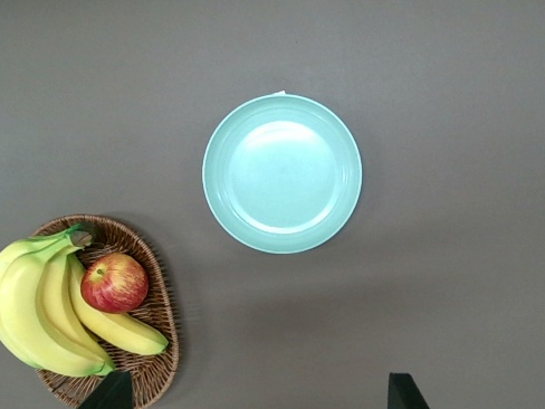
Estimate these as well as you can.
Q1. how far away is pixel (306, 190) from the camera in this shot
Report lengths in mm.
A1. Around 553 mm.

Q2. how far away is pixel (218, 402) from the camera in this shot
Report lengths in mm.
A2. Around 604 mm.

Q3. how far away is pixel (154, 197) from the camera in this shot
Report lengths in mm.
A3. Around 579 mm.

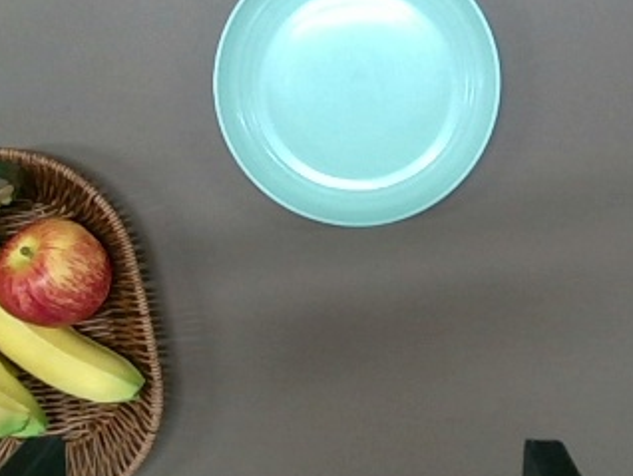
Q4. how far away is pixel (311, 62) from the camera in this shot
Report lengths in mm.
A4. Around 538 mm.

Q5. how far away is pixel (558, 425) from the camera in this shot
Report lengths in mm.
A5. Around 594 mm.

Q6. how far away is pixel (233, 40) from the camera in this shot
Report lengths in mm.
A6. Around 524 mm.

